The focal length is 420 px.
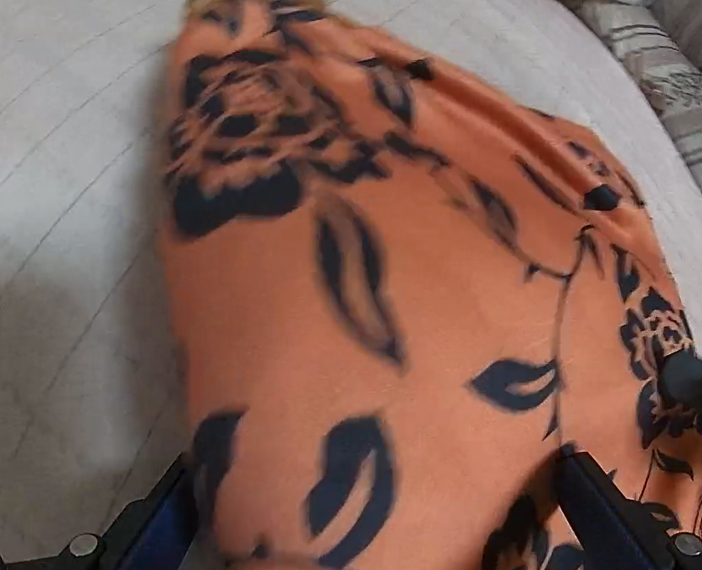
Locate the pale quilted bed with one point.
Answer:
[9,196]

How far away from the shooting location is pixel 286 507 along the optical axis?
0.212 feet

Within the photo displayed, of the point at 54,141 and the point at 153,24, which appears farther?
the point at 153,24

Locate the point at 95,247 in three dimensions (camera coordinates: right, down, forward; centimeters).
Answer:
(-8.0, -1.4, 11.4)

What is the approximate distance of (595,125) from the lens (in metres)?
0.32

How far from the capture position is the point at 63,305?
10.4 centimetres

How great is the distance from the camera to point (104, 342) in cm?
10.6

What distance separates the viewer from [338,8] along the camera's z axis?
222mm

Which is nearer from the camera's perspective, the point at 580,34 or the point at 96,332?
the point at 96,332

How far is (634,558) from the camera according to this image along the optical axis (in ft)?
0.18

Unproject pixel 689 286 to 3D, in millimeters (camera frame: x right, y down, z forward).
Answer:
(319, -9, 305)

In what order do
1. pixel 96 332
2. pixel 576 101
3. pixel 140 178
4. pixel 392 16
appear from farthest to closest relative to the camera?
pixel 576 101, pixel 392 16, pixel 140 178, pixel 96 332

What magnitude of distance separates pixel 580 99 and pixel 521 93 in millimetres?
107

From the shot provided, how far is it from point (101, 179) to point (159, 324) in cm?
5.6

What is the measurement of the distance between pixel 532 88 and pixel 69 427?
0.35 m

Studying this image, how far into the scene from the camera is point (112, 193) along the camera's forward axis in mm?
122

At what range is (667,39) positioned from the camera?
0.47 meters
